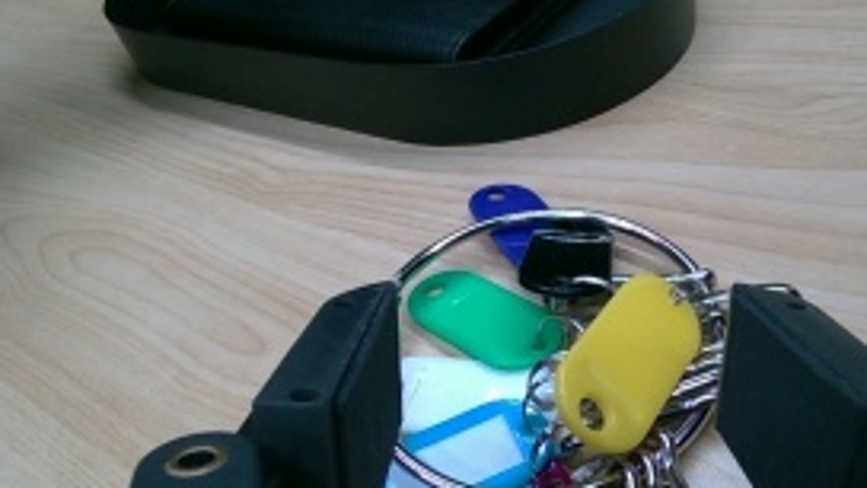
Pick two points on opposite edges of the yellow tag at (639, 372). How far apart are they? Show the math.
Physical size ≈ 2.1 cm
Edge pixels: (588, 332), (668, 395)
Size in pixels = √((668 − 588)² + (395 − 332)²) = 102 px
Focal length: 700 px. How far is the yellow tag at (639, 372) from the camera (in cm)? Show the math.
Depth = focal length × physical size / size in pixels = 700 × 2.1 / 102 = 14.4 cm
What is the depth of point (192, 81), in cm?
30.0
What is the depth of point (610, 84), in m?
0.23
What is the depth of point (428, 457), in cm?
14.8
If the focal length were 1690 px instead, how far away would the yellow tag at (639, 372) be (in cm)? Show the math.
Depth = focal length × physical size / size in pixels = 1690 × 2.1 / 102 = 34.8 cm
